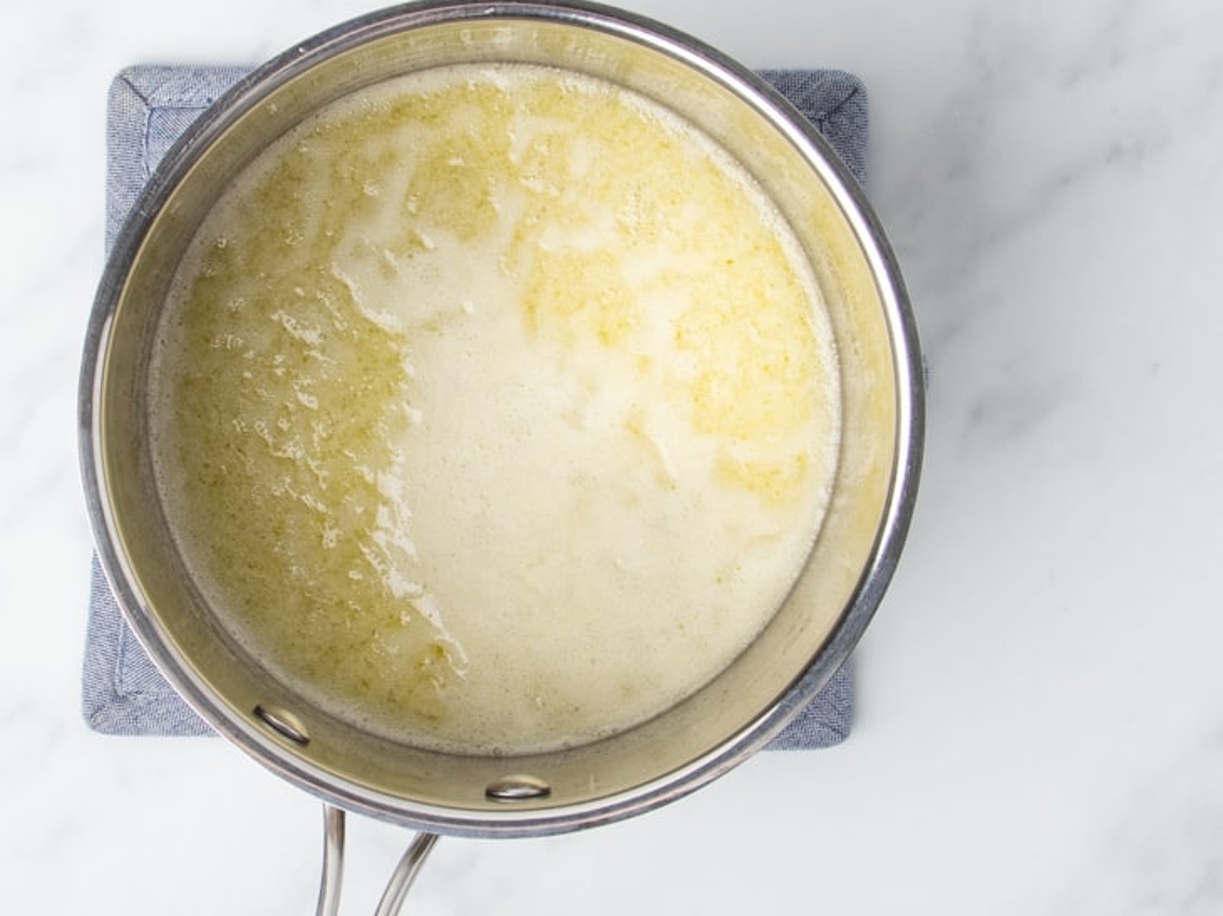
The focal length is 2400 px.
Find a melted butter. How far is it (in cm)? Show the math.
Position in the image: (496, 409)
Opposite edges: (195, 243), (793, 580)
Size in the image = sqrt((793 - 195)**2 + (580 - 243)**2) = 686 px
Actual size ~ 18.5 cm
Depth = focal length * actual size / size in the image = 2400 * 18.5 / 686 = 64.7 cm
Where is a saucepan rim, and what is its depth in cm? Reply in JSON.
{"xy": [897, 340], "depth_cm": 58.9}
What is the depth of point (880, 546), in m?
0.590
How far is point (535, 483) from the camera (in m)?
0.650
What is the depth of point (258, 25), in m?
0.721
